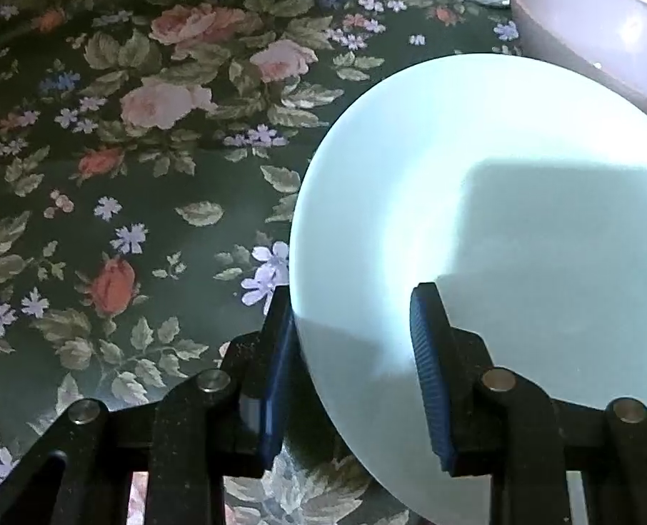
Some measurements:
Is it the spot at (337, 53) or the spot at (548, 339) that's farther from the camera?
The spot at (337, 53)
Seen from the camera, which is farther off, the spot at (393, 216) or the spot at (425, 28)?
The spot at (425, 28)
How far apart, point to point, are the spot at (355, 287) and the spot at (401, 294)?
Approximately 17 mm
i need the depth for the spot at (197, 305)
Approximately 150 mm
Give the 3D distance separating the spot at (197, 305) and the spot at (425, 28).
Approximately 219 mm
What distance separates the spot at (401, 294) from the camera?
Approximately 131 mm
